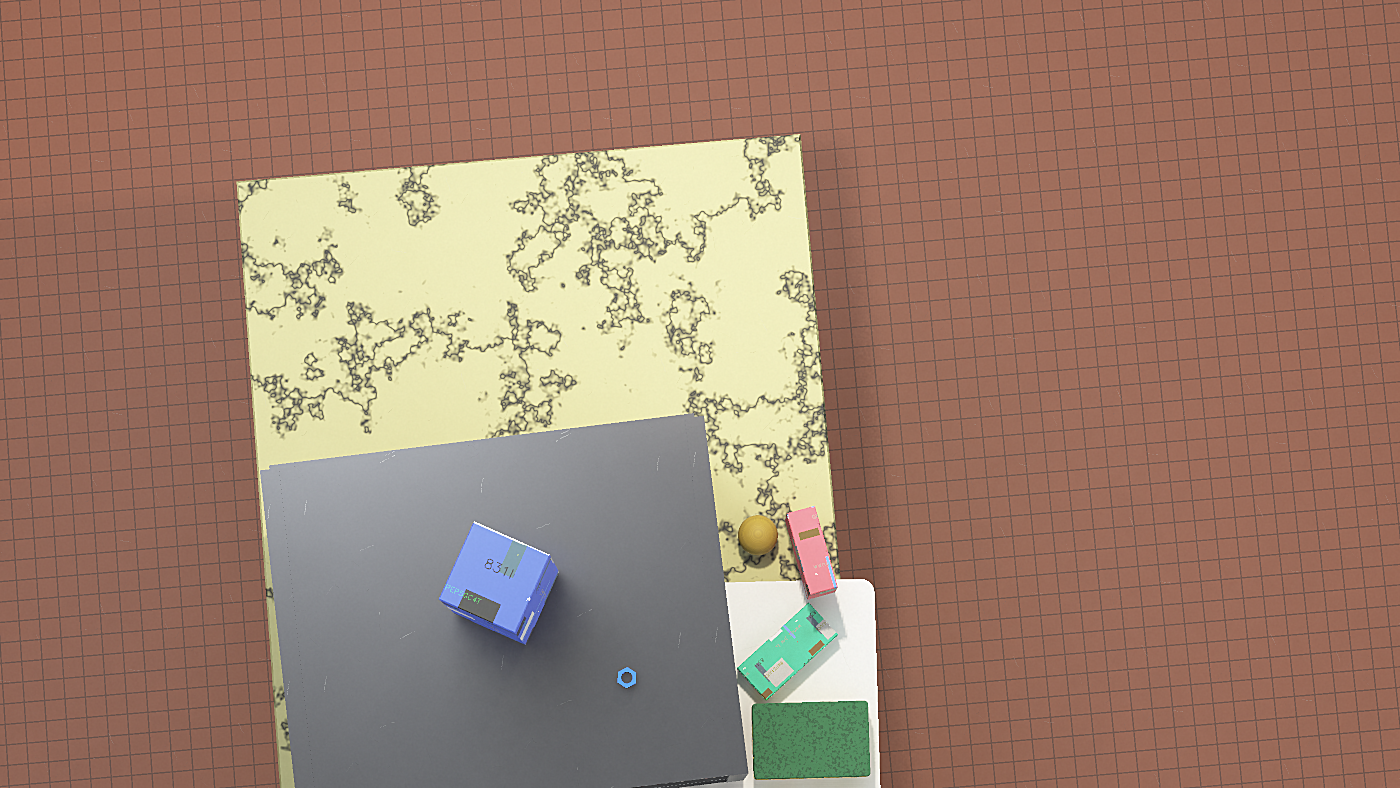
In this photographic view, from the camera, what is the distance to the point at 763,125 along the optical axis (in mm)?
4618

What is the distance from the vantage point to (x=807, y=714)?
3656mm

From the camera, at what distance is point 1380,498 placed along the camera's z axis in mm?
4563

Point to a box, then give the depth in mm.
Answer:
(787,651), 3678 mm

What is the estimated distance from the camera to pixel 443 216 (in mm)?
3751

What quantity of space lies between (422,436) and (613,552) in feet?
1.563

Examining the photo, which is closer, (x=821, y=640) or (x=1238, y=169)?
(x=821, y=640)

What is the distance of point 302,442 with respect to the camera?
146.63 inches

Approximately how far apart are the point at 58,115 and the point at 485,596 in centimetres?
172.0

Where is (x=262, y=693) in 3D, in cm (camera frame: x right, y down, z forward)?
(-53.3, 36.5, 453.6)

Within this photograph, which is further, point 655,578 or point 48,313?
point 48,313

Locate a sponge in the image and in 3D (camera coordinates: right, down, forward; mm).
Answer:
(810, 740), at (108, 340, 3653)

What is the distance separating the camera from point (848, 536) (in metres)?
4.558

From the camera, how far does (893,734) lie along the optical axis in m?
4.530

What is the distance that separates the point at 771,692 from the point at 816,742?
0.068 meters

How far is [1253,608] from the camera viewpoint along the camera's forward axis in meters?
4.547

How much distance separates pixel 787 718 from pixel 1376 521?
1181 mm

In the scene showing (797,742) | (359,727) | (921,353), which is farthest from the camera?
(921,353)

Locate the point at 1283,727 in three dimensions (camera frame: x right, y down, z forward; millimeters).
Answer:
(710, 406, 4530)
